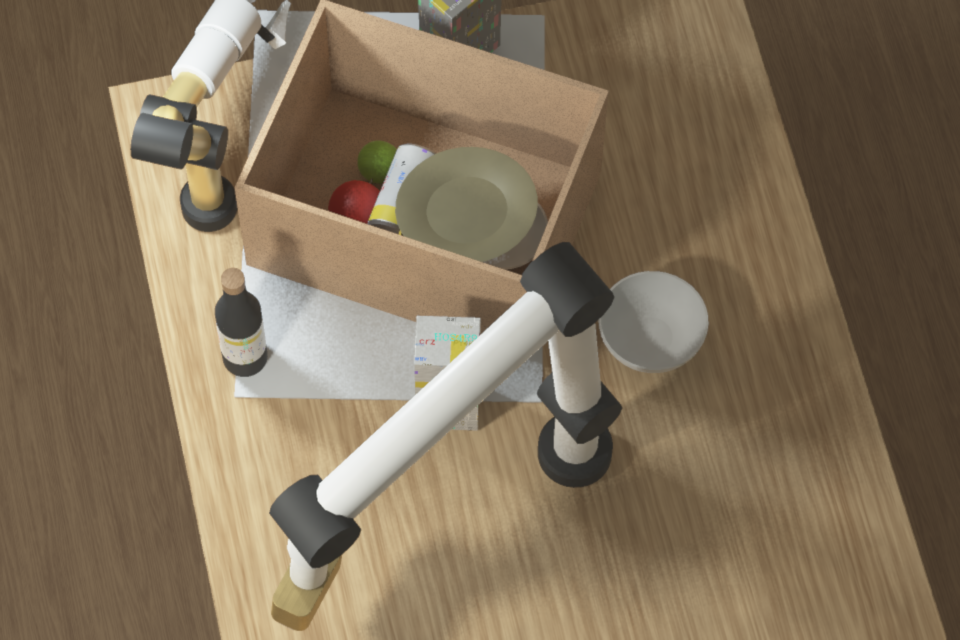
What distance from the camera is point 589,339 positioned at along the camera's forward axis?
11.123 ft

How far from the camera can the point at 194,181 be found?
3.827 m

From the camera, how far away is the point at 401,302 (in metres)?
3.822

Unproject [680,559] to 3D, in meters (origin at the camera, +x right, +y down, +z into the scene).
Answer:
(0.257, 0.307, 3.720)

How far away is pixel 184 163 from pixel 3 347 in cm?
122.1

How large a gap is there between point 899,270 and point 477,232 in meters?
1.206

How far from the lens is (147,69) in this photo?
4.922m

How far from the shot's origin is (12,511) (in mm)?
4571

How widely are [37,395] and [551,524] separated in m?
1.227

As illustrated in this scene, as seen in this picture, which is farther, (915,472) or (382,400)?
(915,472)

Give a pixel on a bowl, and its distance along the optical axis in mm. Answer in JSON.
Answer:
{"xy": [654, 322], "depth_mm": 3861}

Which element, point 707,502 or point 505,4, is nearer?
point 707,502

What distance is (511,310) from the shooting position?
3296 millimetres

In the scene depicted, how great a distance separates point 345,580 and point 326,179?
0.579 meters

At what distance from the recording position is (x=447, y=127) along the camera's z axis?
3986 mm

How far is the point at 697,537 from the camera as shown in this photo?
3.733m

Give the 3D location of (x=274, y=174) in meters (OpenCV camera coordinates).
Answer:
(-0.272, -0.193, 3.845)
